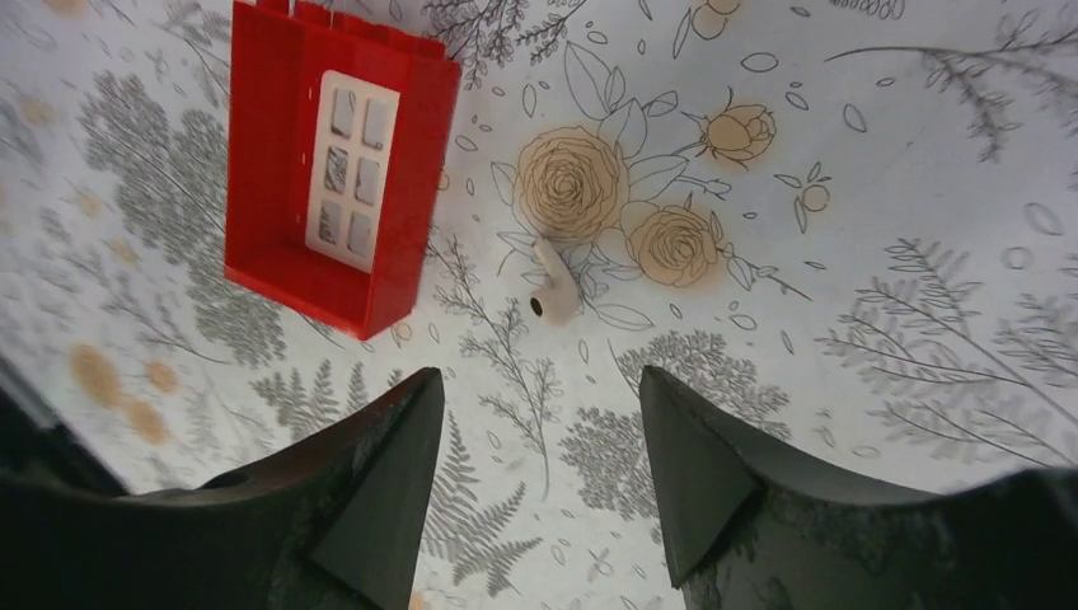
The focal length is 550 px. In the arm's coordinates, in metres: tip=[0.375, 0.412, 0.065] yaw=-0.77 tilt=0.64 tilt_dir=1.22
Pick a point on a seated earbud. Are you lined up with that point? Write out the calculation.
Seated earbud: at (556, 299)
Where the gripper would land, going straight down: (587, 319)
Error right in the picture ~ -0.010 m
Error up in the picture ~ 0.008 m
Picture right, in the arm's axes = (cos(yaw), sin(yaw)) = (cos(-0.77), sin(-0.77)) = (0.718, -0.696)
Picture up, in the arm's axes = (-sin(yaw), cos(yaw)) = (0.696, 0.718)
Move = error right * picture right + error up * picture up = -0.010 * (0.718, -0.696) + 0.008 * (0.696, 0.718) = (-0.002, 0.013) m
Target = tip + move = (0.375, 0.412) + (-0.002, 0.013) = (0.373, 0.425) m
Distance to move = sqrt((-0.002)**2 + 0.013**2) = 0.013 m
Lined up (within 0.02 m)? 0.013 < 0.02, so yes
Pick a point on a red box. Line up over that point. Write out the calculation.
Red box: at (323, 234)
Where the gripper would land, going straight down: (587, 319)
Error right in the picture ~ -0.110 m
Error up in the picture ~ 0.027 m
Picture right, in the arm's axes = (cos(yaw), sin(yaw)) = (cos(-0.77), sin(-0.77)) = (0.718, -0.696)
Picture up, in the arm's axes = (-sin(yaw), cos(yaw)) = (0.696, 0.718)
Move = error right * picture right + error up * picture up = -0.110 * (0.718, -0.696) + 0.027 * (0.696, 0.718) = (-0.060, 0.096) m
Target = tip + move = (0.375, 0.412) + (-0.060, 0.096) = (0.315, 0.508) m
Distance to move = sqrt((-0.060)**2 + 0.096**2) = 0.113 m
Lined up before moving (within 0.02 m)? 0.113 >= 0.02, so no
